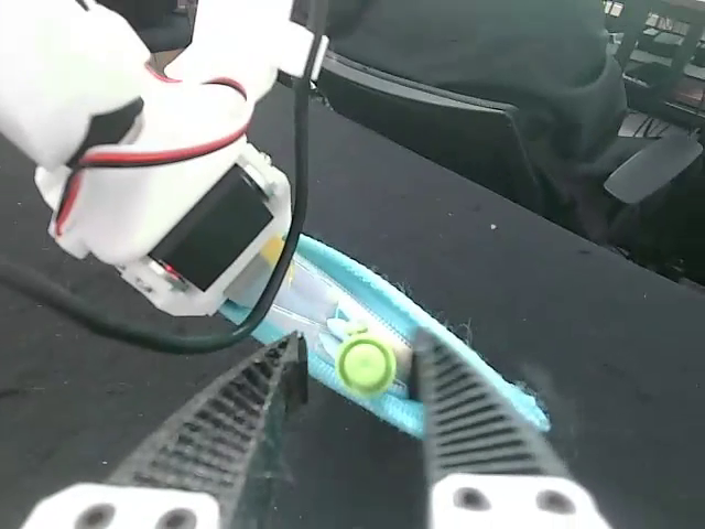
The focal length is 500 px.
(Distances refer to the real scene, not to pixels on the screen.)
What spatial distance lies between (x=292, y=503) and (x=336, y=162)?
1.054ft

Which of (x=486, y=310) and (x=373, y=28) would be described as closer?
(x=486, y=310)

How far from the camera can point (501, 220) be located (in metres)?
0.437

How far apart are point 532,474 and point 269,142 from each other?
47.2cm

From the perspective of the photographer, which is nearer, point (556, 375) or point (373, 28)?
point (556, 375)

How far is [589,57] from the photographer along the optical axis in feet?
1.965

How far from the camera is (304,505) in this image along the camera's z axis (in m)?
0.265

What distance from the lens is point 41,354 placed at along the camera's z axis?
1.072 ft

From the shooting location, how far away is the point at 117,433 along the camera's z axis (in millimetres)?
290

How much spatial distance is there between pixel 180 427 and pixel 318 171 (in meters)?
0.405

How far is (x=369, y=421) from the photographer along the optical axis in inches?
11.77

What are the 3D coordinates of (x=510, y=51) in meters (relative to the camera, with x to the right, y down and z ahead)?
(0.191, -0.245, 0.585)

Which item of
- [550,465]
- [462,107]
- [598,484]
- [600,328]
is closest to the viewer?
[550,465]

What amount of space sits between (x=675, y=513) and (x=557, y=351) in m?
0.111

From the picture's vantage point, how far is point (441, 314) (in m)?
0.360

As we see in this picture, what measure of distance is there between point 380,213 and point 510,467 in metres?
0.363

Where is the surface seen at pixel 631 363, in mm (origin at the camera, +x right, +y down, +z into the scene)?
(191, 69, 336)

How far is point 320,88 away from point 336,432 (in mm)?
458

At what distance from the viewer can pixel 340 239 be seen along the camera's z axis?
0.413m

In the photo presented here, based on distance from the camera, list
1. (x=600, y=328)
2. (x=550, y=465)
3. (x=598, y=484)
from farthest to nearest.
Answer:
(x=600, y=328) > (x=598, y=484) > (x=550, y=465)

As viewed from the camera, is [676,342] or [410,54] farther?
[410,54]

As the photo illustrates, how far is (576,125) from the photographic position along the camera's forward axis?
2.041 feet

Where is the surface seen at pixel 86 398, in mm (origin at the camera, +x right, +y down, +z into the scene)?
(-159, 84, 306)
